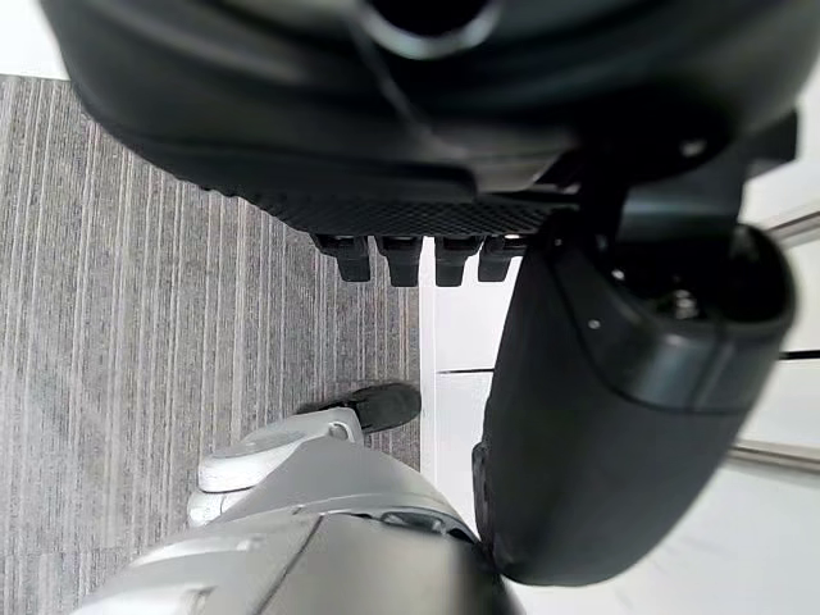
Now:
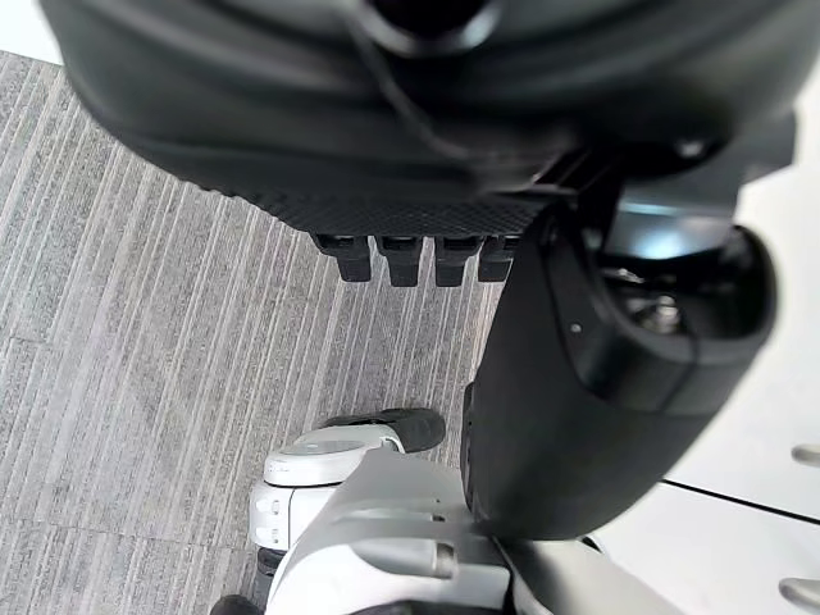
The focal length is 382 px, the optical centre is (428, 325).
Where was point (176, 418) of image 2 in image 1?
[90, 424]
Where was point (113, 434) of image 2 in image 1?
[27, 453]
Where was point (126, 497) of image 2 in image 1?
[57, 514]
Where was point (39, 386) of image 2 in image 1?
out of view
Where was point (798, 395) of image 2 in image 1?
hidden
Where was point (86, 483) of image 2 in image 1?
[12, 509]
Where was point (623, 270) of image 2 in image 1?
moved
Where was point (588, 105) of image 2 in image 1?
on the gripper
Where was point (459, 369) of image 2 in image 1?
[389, 317]
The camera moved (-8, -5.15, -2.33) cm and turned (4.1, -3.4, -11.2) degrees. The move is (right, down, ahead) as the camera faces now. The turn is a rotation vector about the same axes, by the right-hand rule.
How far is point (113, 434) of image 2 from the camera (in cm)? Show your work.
Match in image 1: (27, 453)
Lens distortion: too large to triangulate
Depth ≈ 53.1 cm
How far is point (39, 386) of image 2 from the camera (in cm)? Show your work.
Match in image 1: out of view, so can't triangulate
Depth ≈ 51.6 cm
